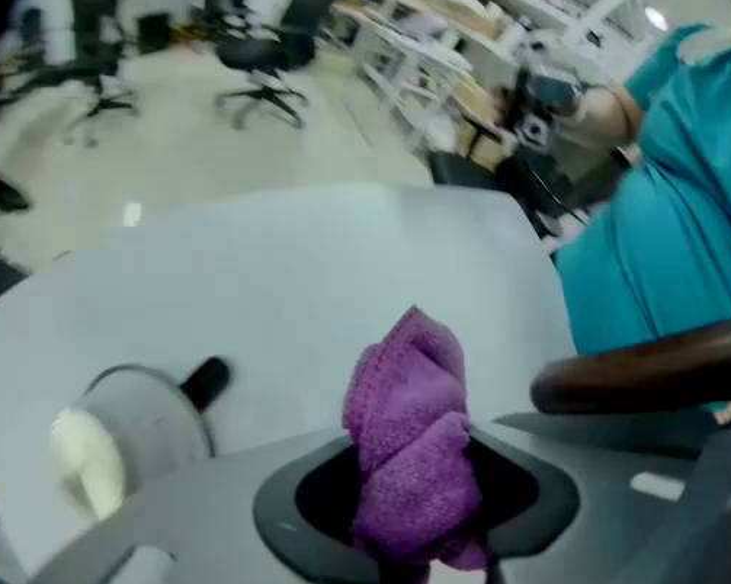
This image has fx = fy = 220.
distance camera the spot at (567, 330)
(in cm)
approximately 26.9 cm
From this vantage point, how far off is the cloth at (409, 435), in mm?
approximately 79 mm
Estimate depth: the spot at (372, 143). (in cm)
approximately 154.5 cm
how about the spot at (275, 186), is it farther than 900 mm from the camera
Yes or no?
yes
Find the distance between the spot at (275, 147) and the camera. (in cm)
approximately 123.2 cm
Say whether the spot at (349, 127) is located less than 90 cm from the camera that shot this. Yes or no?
no
